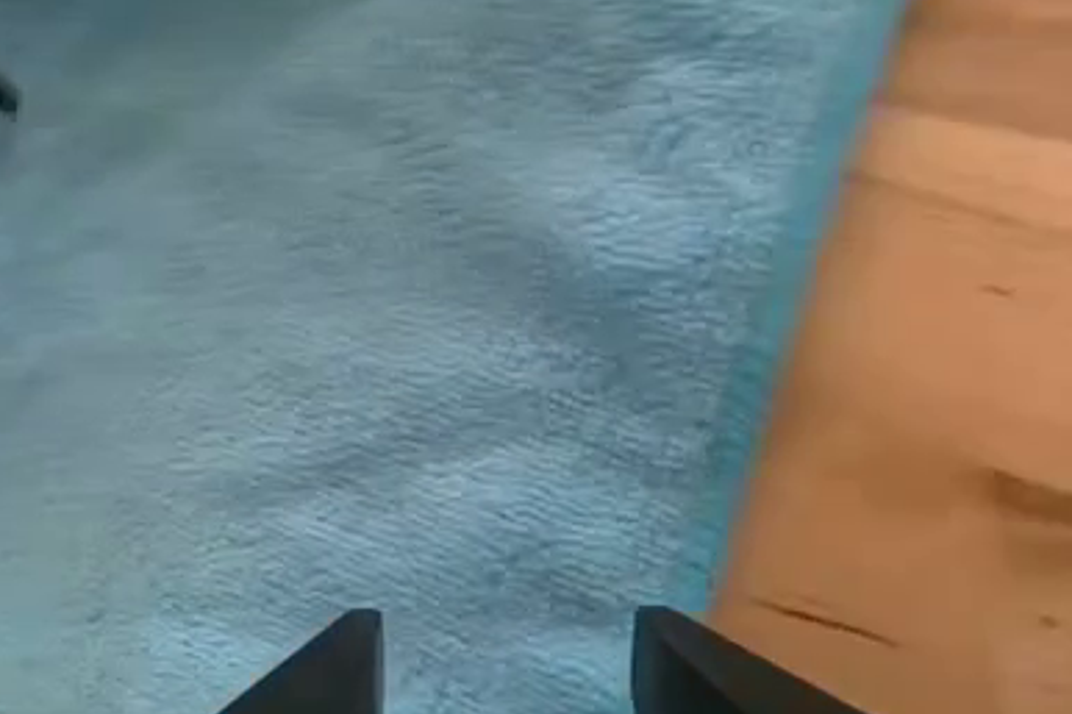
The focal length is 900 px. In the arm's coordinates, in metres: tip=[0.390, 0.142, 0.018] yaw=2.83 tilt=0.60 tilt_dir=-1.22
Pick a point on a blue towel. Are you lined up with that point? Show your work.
Blue towel: pixel (340, 359)
Going straight down, the gripper lands at: (564, 634)
Offset right in the image ≈ -0.037 m
Offset up in the image ≈ 0.044 m
Image right, in the arm's axes = (cos(yaw), sin(yaw)) = (cos(2.83), sin(2.83)) = (-0.952, 0.307)
Image up, in the arm's axes = (-sin(yaw), cos(yaw)) = (-0.307, -0.952)
Move = offset right * image right + offset up * image up = -0.037 * (-0.952, 0.307) + 0.044 * (-0.307, -0.952) = (0.022, -0.053) m
Goal = tip + move = (0.390, 0.142) + (0.022, -0.053) = (0.412, 0.089) m
Length of the move = sqrt(0.022^2 + (-0.053)^2) = 0.057 m
Lined up (within 0.02 m)? 0.057 >= 0.02, so no
